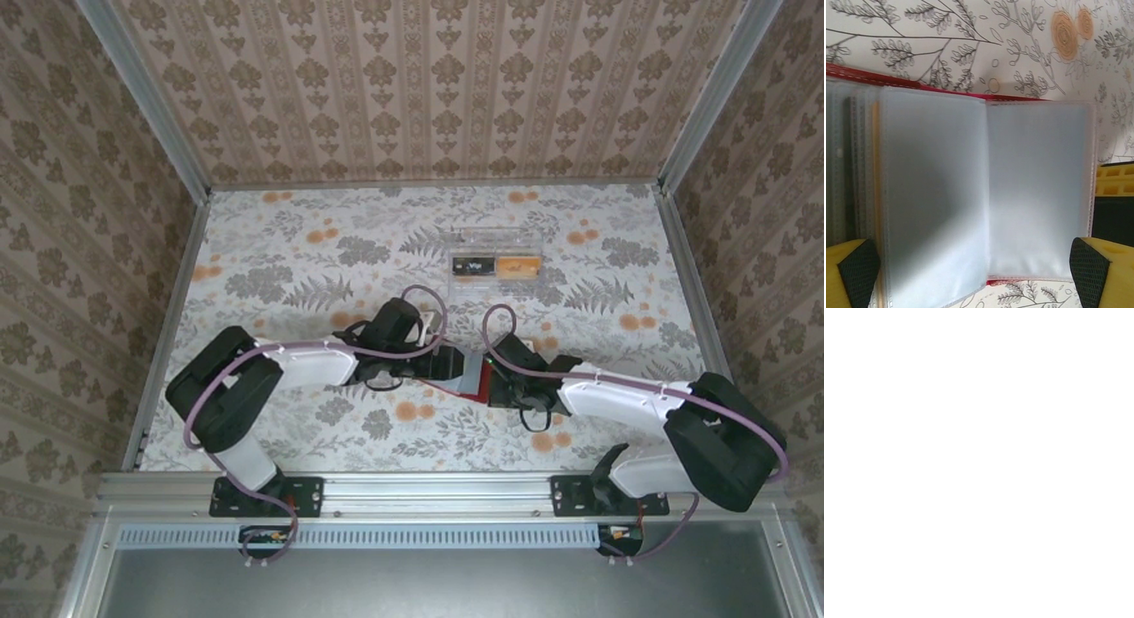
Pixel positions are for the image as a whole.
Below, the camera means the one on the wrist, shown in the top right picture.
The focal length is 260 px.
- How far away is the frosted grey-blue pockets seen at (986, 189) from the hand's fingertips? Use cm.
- 3.8 centimeters
